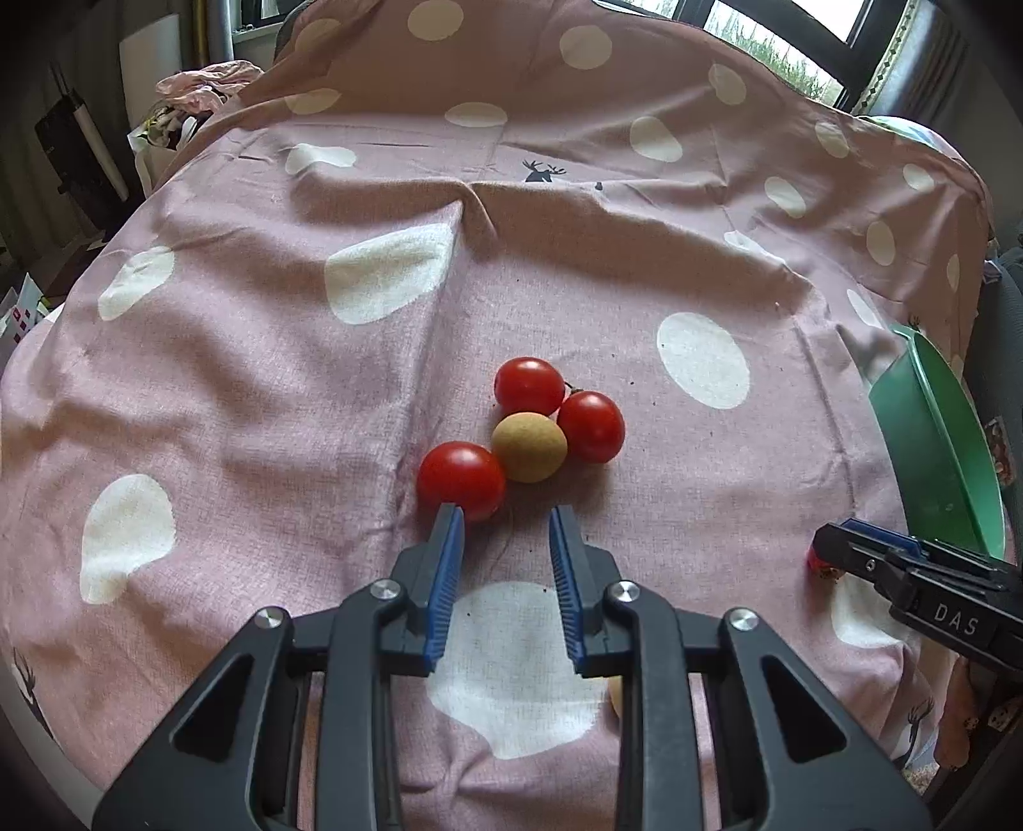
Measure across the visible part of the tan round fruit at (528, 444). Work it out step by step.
Real span ≈ 2.6 cm
Endpoints: (511, 414), (547, 477)
Apparent span = √((547 - 511)² + (477 - 414)²) = 73 px
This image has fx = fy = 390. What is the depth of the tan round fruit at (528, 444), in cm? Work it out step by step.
Depth = focal length · real span / apparent span = 390 · 2.6 / 73 = 13.9 cm
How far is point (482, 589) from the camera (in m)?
0.13
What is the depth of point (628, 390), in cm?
18.8
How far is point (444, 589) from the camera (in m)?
0.08
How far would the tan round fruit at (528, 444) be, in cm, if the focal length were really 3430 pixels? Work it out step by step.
Depth = focal length · real span / apparent span = 3430 · 2.6 / 73 = 122.2 cm
